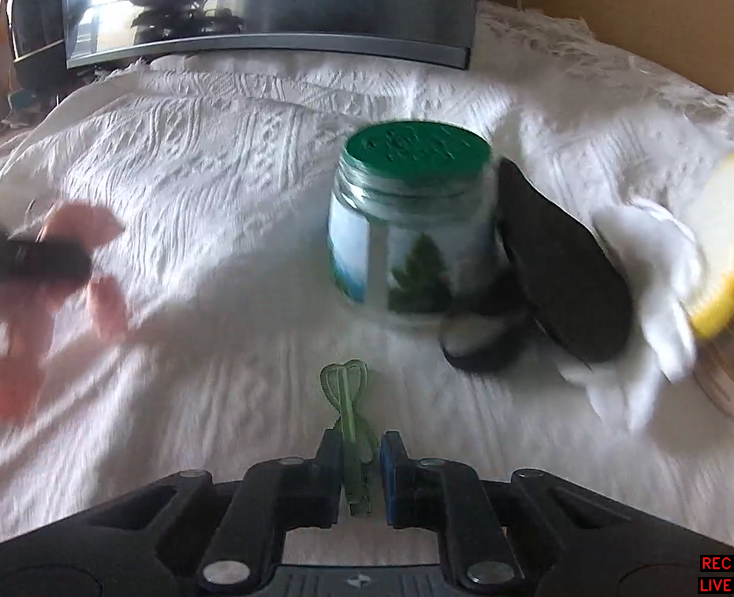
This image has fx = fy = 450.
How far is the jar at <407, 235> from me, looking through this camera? 17.6 cm.
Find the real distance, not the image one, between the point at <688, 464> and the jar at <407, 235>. 16.0 cm.
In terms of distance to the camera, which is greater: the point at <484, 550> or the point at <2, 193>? The point at <2, 193>.
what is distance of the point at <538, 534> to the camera 6.5 cm.
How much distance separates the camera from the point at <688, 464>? 15.0 cm.
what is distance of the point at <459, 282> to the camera 18.7 cm.
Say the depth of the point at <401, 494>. 8.7 cm.
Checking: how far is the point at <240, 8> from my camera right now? 36.3 cm.
